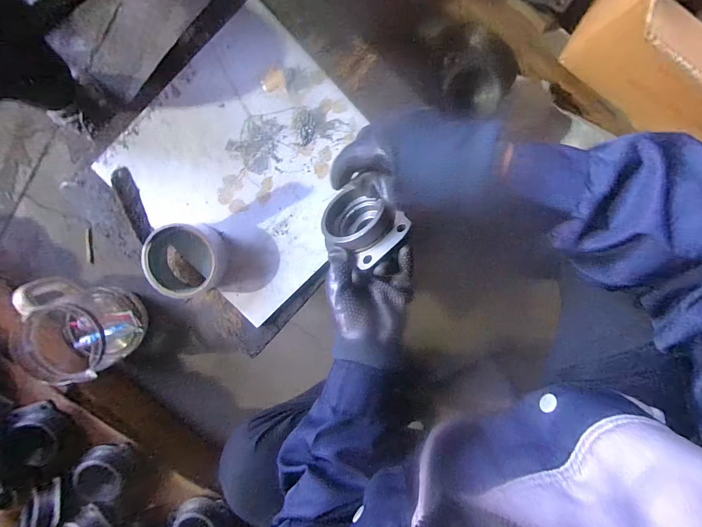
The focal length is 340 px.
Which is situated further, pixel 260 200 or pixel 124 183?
pixel 260 200

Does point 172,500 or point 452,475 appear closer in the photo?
point 452,475

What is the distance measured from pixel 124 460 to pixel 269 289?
511 mm

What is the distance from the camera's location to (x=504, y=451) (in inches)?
9.42

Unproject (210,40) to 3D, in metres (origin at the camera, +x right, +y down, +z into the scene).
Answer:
(-0.178, -0.283, 0.427)

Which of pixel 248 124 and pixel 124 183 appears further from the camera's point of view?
pixel 248 124

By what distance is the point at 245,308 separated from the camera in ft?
1.516

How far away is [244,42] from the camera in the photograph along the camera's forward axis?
0.426 meters

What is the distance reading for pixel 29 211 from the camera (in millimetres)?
745

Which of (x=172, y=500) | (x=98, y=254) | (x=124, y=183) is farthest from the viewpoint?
(x=98, y=254)

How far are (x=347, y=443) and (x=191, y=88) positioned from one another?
0.456 m

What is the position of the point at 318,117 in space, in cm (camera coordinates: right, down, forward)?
(-4.2, -18.8, 43.3)

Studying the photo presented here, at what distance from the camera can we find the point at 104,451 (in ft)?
2.087

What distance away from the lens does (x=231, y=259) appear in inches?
17.92

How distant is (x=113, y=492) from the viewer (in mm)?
631

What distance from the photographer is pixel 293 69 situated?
42.9 cm

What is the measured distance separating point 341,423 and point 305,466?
54mm

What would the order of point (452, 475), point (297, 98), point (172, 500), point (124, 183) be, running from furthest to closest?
1. point (172, 500)
2. point (297, 98)
3. point (124, 183)
4. point (452, 475)

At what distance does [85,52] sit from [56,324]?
550 millimetres

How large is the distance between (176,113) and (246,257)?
202 millimetres

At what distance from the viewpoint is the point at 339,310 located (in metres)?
0.350

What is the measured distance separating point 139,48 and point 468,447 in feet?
2.873

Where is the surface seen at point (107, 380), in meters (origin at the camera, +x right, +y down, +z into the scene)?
(-0.497, 0.238, 0.685)
